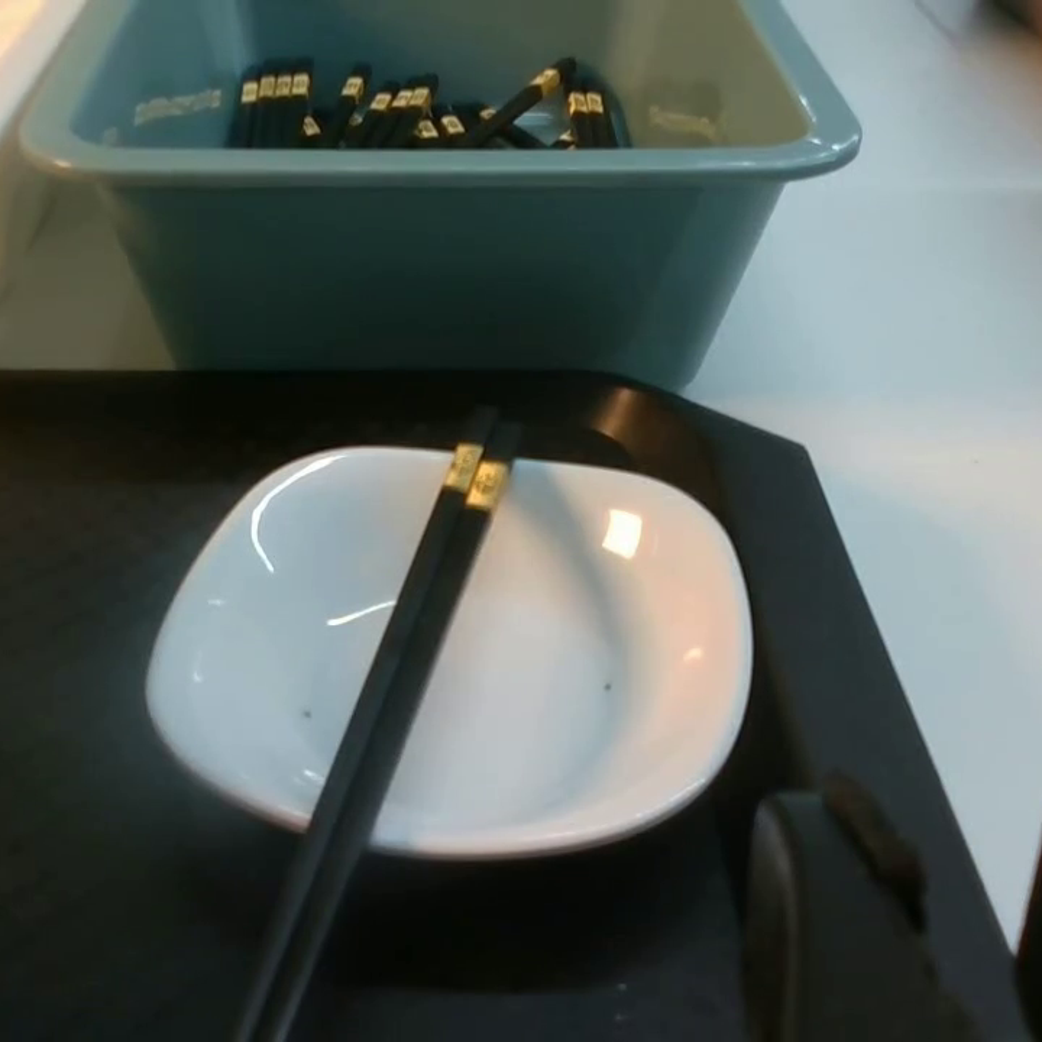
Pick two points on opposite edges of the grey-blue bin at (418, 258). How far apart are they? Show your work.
Real size ≈ 17.9 cm
Edge pixels: (102, 194), (777, 194)
Apparent size = 777 − 102 = 675 px
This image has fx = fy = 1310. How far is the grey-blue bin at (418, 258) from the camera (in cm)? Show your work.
Depth = focal length × real size / apparent size = 1310 × 17.9 / 675 = 34.7 cm
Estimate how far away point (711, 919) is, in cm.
25.8
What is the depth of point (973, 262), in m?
0.477
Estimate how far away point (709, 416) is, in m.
0.357
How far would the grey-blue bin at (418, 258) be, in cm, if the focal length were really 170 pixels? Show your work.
Depth = focal length × real size / apparent size = 170 × 17.9 / 675 = 4.5 cm
